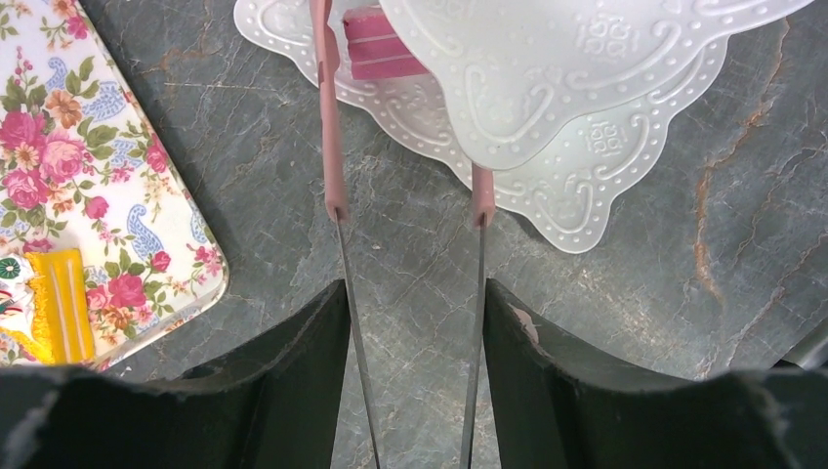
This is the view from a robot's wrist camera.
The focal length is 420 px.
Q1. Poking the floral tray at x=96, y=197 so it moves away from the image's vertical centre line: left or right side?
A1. right

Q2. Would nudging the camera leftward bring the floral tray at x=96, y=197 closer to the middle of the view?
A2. yes

